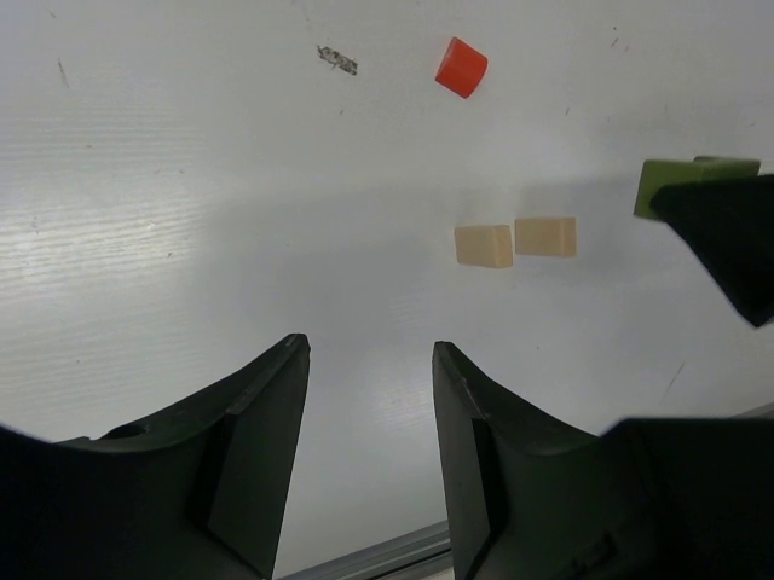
### I need to line up with the dark green block at (657, 175). How far sideways? Give it in centimetres.
Right by 13.9 centimetres.

### How far is the dark green block at (657, 175) beyond where the jaws currently end, along the gripper axis? Give it in centimetres.
11.3 centimetres.

